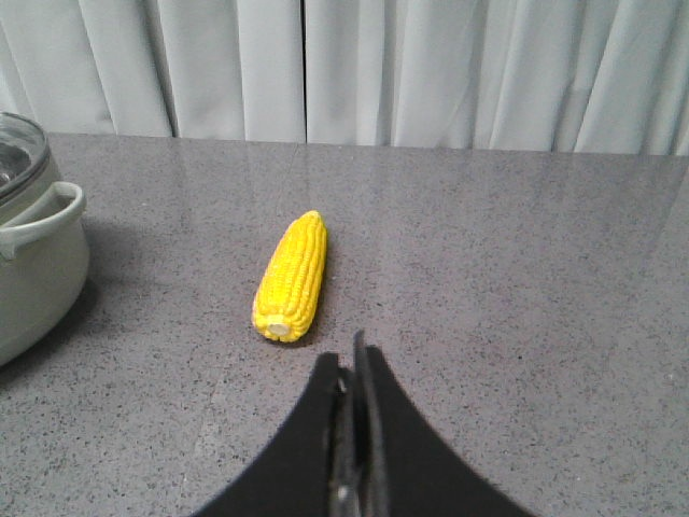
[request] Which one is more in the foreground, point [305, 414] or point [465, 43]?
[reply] point [305, 414]
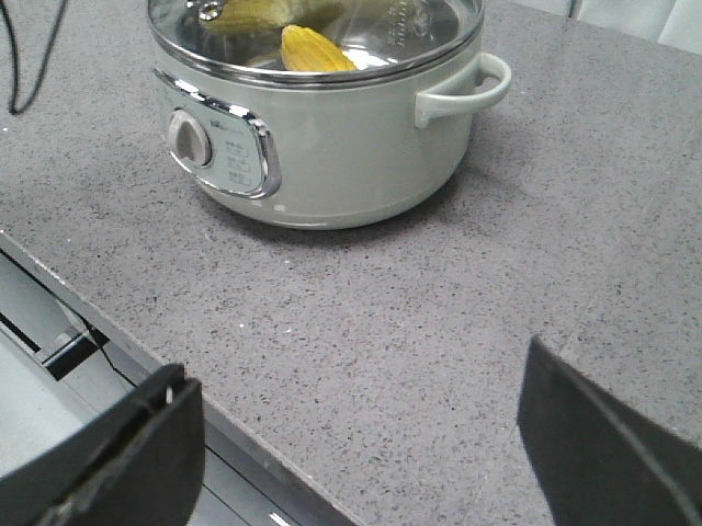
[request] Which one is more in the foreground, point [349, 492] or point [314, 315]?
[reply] point [349, 492]
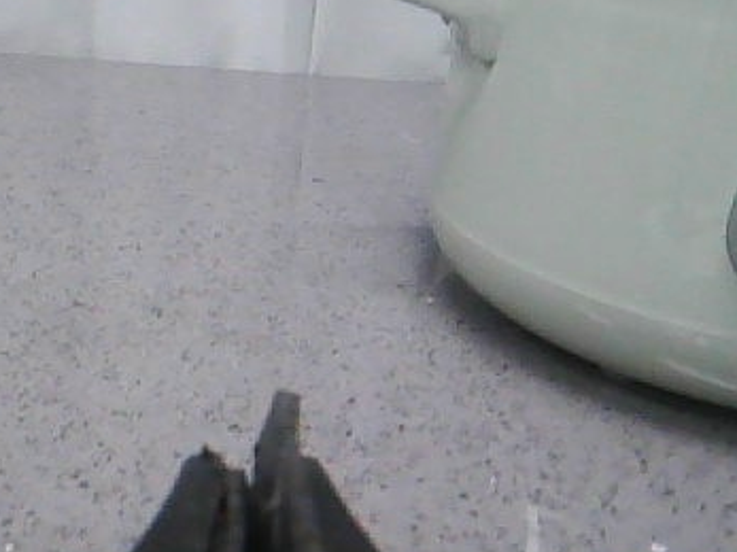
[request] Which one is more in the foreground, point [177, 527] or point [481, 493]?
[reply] point [177, 527]
